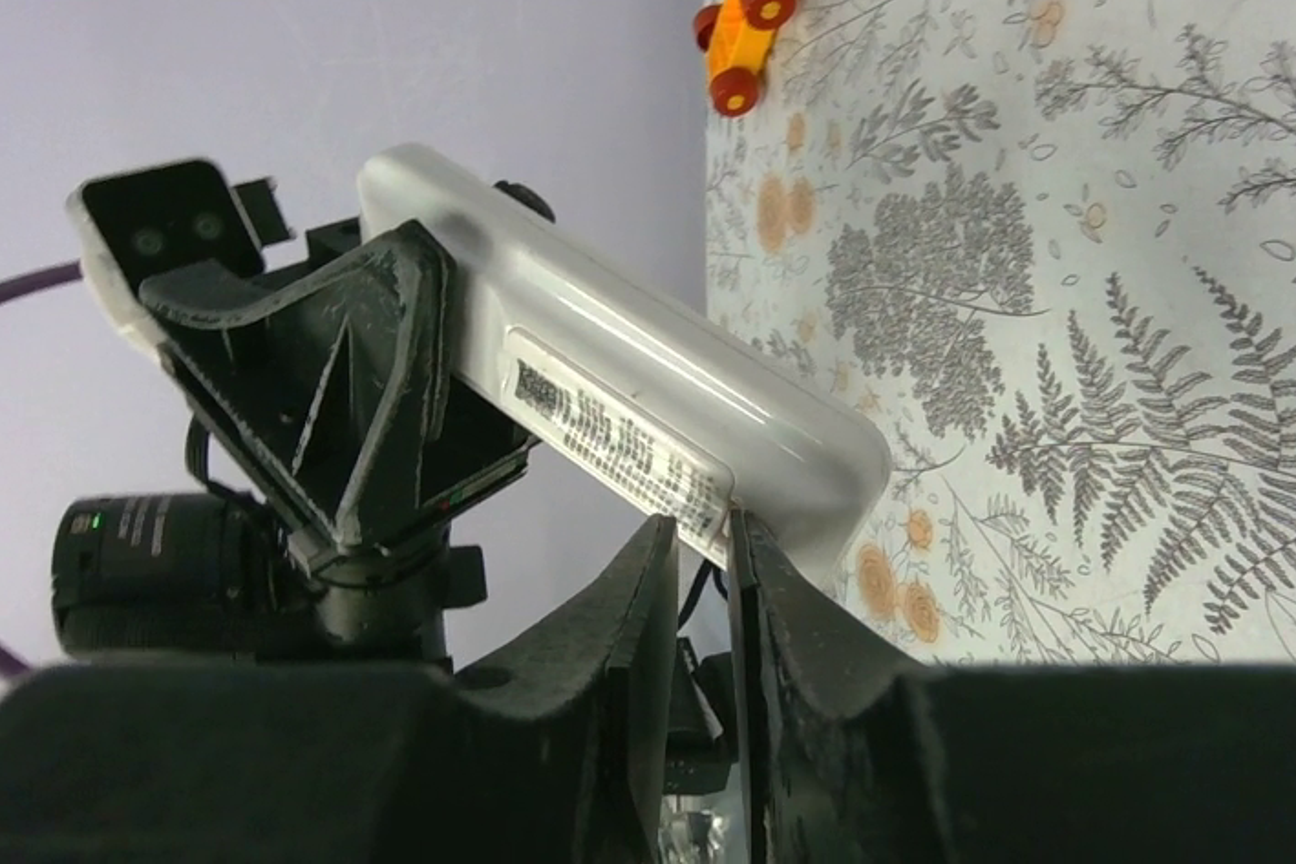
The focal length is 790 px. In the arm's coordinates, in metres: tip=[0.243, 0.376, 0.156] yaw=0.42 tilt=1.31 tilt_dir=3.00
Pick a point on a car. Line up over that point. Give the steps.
Car: pixel (739, 24)
Going straight down, the gripper lands at: (1289, 444)
Error right in the image ≈ -0.311 m
Error up in the image ≈ 0.135 m
Image right, in the arm's axes = (cos(yaw), sin(yaw)) = (cos(0.42), sin(0.42)) = (0.913, 0.408)
Image up, in the arm's axes = (-sin(yaw), cos(yaw)) = (-0.408, 0.913)
Move = error right × image right + error up × image up = -0.311 × (0.913, 0.408) + 0.135 × (-0.408, 0.913) = (-0.339, -0.004) m
Target = tip + move = (0.243, 0.376) + (-0.339, -0.004) = (-0.096, 0.372) m
Length of the move = √((-0.339)² + (-0.004)²) = 0.339 m
Lined up to begin with (within 0.02 m)? 0.339 ≥ 0.02, so no
